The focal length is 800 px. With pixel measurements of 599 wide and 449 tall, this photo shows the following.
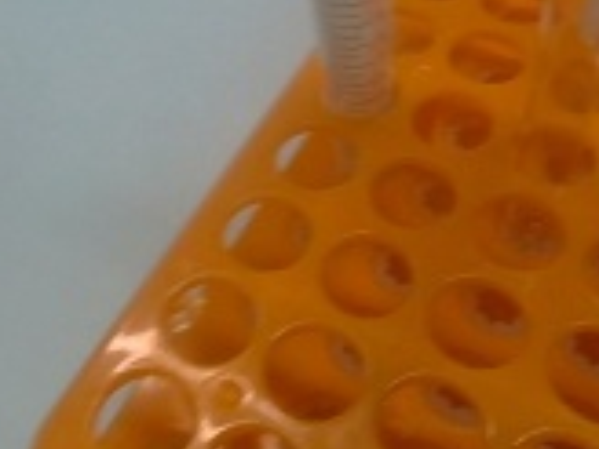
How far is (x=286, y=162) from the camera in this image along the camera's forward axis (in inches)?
7.04

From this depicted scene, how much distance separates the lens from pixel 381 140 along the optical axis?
179 millimetres

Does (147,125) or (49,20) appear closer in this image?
(147,125)

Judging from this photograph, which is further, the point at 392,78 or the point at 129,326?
the point at 392,78

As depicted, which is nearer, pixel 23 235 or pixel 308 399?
pixel 308 399

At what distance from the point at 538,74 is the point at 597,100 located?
1.4 centimetres

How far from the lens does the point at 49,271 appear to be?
222mm

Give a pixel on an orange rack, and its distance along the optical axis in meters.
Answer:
(381,231), 0.165 meters

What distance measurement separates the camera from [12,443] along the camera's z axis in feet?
0.636

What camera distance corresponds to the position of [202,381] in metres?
0.148

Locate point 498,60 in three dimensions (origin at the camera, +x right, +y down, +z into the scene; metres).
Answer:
(0.048, -0.040, 0.192)

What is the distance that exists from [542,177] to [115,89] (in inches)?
5.85

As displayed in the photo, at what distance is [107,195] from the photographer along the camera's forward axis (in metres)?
0.236

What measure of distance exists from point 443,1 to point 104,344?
0.121 meters

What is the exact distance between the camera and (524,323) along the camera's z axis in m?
0.153

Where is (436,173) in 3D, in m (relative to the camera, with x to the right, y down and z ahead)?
(0.029, -0.011, 0.173)

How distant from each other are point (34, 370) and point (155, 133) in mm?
83

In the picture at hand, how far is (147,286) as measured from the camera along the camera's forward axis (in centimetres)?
16.1
